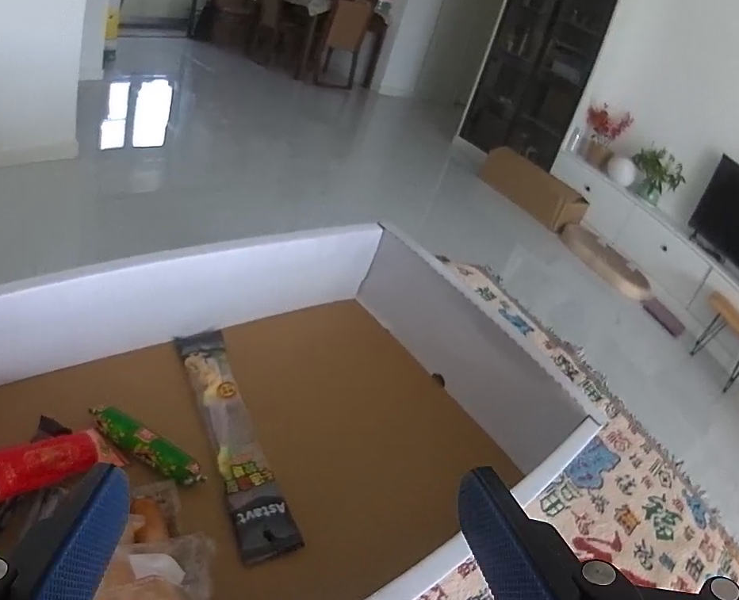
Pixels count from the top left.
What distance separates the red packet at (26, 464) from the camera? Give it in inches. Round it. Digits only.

9

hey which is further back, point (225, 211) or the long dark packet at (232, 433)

point (225, 211)

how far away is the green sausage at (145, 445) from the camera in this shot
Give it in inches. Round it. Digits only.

12

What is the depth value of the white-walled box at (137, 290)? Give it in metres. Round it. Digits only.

0.35

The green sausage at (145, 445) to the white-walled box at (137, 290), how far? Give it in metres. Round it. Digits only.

0.12

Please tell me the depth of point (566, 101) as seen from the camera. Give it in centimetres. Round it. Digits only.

275

